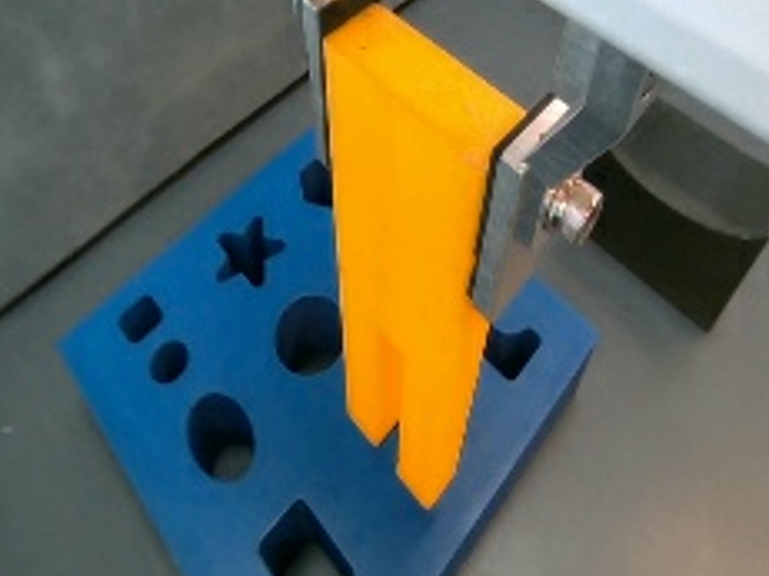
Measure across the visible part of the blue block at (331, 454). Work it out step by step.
Actual span ≈ 23.8 cm
Opposite edges: (106, 303), (465, 545)
Span in pixels = √((465 - 106)² + (545 - 303)²) = 433 px
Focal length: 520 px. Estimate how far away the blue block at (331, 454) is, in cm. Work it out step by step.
Distance from the camera = focal length · actual span / span in pixels = 520 · 23.8 / 433 = 28.6 cm
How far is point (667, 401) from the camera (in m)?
0.34
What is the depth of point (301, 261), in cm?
33.1
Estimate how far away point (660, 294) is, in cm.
37.2
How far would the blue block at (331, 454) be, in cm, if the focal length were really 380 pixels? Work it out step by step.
Distance from the camera = focal length · actual span / span in pixels = 380 · 23.8 / 433 = 20.9 cm
